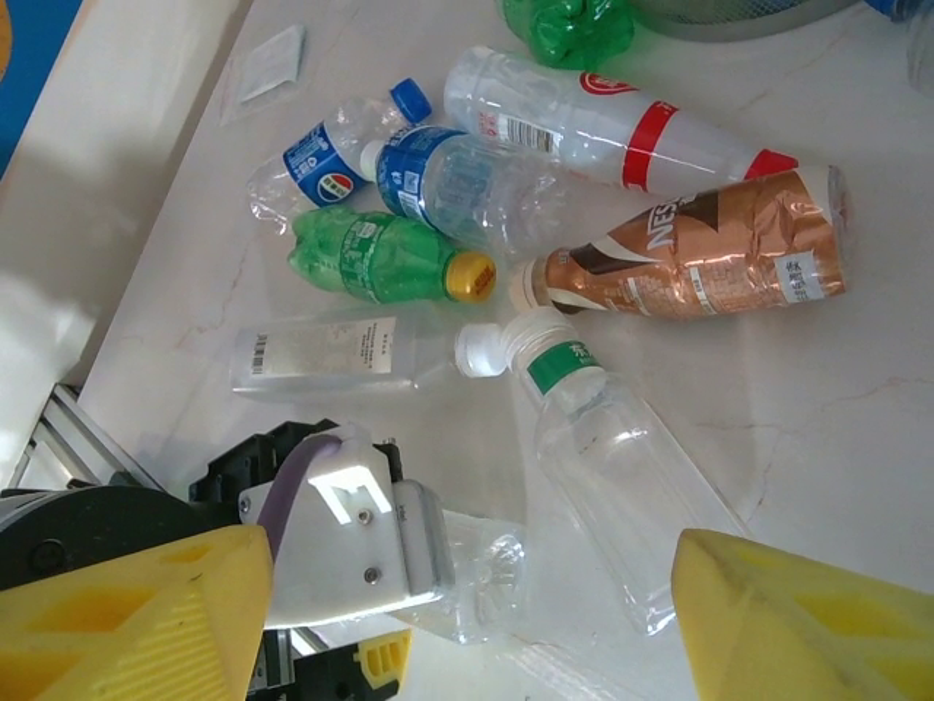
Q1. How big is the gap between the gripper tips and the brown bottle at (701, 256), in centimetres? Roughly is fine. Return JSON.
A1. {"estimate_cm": 19}

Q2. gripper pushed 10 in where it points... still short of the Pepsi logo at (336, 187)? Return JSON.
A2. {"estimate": true}

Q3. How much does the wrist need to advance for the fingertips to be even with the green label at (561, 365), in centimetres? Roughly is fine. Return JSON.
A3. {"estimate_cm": 18}

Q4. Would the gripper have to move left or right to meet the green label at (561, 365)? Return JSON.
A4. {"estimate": "right"}

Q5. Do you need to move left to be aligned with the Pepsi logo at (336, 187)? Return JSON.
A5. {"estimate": true}

